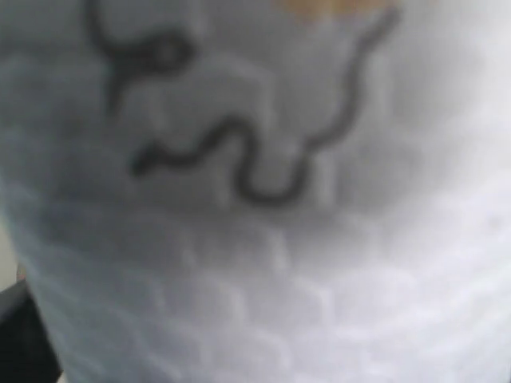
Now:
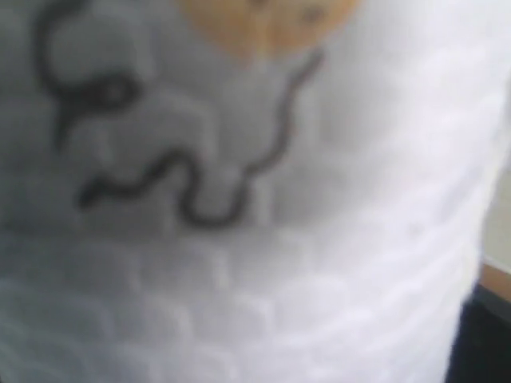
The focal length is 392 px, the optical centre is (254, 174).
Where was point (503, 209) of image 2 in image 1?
out of view
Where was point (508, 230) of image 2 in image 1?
out of view
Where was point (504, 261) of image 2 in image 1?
out of view
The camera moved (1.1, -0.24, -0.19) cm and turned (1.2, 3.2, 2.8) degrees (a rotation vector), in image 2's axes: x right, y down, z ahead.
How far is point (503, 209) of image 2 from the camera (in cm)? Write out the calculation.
Same point in image 1: out of view, so can't triangulate
Depth by eye ≈ 39.5 cm
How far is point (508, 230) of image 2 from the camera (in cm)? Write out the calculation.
Same point in image 1: out of view, so can't triangulate
Depth by eye ≈ 36.4 cm
